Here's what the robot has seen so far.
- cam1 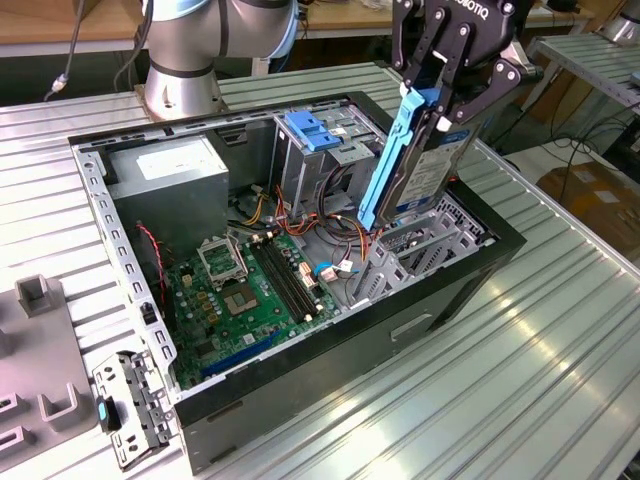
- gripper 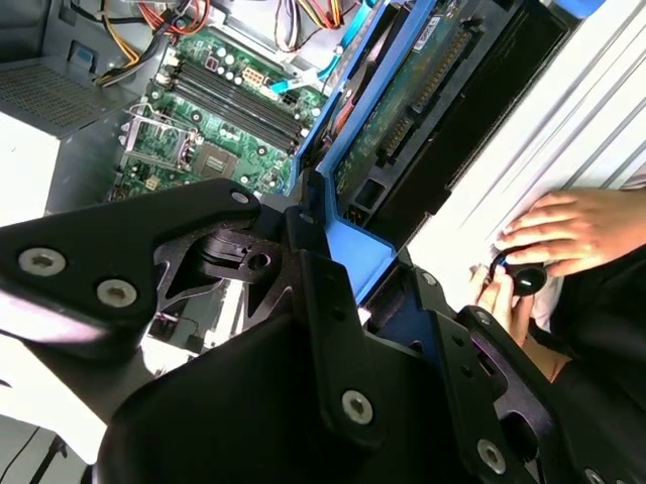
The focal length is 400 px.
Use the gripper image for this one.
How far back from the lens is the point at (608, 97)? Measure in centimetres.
42.1
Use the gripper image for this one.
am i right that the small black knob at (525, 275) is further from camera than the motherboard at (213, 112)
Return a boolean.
true
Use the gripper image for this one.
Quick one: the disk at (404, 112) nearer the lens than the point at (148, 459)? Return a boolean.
false
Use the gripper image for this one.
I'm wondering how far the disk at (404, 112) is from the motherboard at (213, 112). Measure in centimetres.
31.6
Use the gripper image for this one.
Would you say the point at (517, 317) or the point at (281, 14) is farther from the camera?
point at (517, 317)
